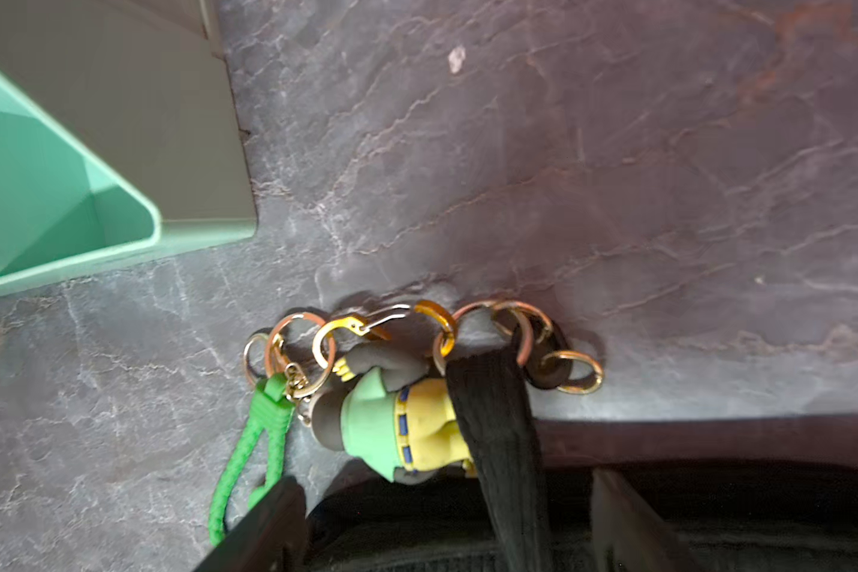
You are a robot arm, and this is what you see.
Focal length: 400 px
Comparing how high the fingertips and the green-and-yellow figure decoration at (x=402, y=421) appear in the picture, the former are lower.
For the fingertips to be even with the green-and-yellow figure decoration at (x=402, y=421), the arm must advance 1.3 inches.
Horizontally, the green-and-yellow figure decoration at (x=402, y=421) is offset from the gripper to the left.
